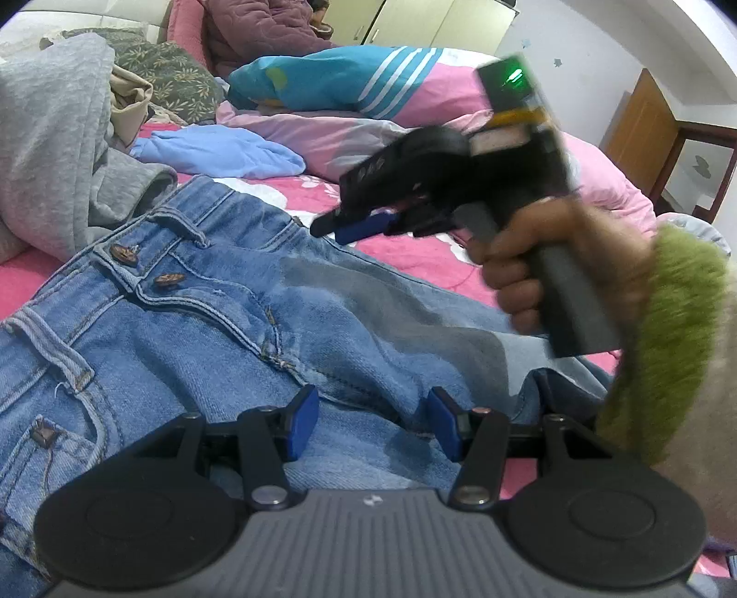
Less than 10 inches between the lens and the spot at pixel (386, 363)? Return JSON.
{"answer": true}

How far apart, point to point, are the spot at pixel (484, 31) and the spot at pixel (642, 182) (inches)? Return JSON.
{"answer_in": 61.3}

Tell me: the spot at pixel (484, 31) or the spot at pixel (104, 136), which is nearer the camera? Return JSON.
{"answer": "spot at pixel (104, 136)"}

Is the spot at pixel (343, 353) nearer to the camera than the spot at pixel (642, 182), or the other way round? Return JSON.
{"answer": "spot at pixel (343, 353)"}

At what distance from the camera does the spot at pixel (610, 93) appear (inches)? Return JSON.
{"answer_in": 63.9}

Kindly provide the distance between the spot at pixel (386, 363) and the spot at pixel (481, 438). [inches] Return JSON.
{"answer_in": 3.6}

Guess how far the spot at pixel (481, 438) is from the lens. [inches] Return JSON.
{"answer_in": 3.3}

